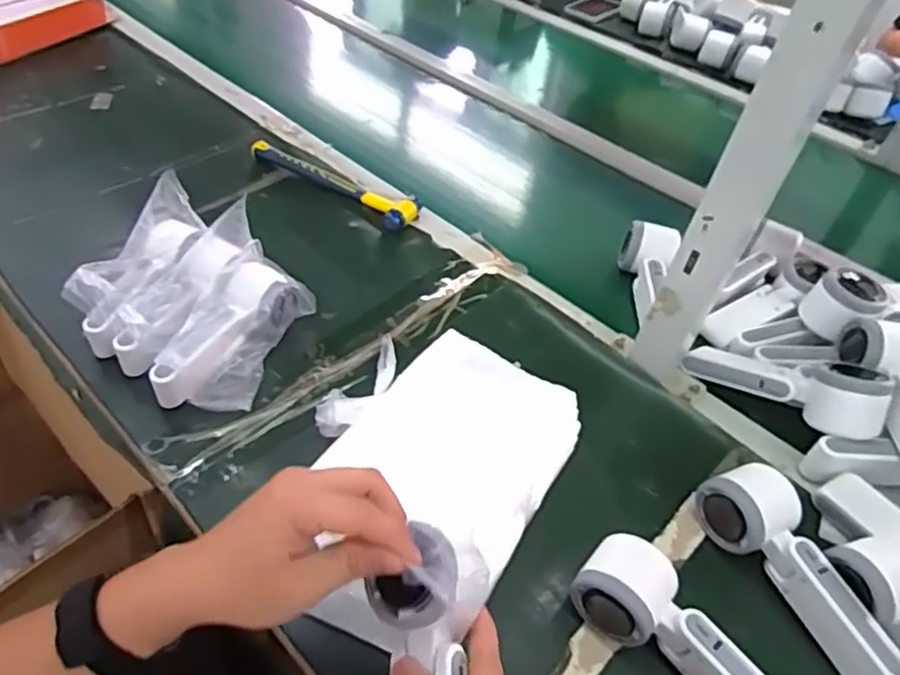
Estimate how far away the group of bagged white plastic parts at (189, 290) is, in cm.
62.3
